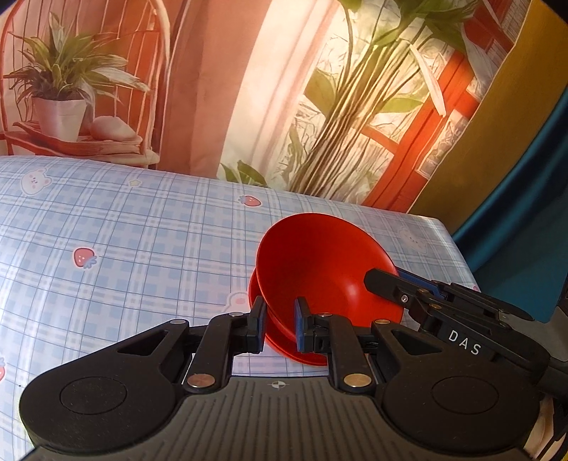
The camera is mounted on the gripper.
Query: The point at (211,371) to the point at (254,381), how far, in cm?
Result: 1.2 centimeters
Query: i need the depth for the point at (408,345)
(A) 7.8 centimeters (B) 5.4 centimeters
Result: (A) 7.8 centimeters
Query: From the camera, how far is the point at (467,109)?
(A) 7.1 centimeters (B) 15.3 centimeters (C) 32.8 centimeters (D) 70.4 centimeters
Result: (C) 32.8 centimeters
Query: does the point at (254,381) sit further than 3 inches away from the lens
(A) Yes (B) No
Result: (B) No
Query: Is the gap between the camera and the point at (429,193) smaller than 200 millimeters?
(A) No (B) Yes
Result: (A) No
